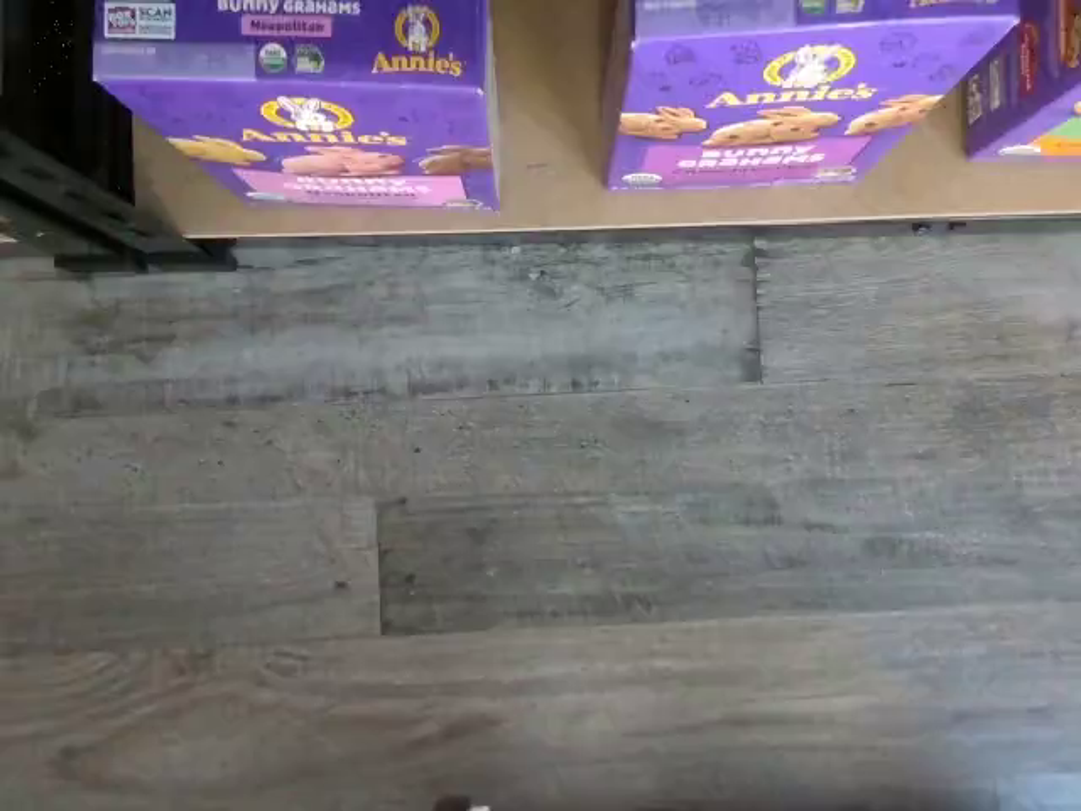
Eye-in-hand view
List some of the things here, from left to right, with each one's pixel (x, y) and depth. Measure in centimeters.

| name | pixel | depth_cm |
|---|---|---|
| purple cracker box | [303, 102] | 37.6 |
| brown wooden shelf | [551, 56] | 56.3 |
| purple cracker box | [703, 93] | 41.2 |
| purple cracker box | [1022, 100] | 49.3 |

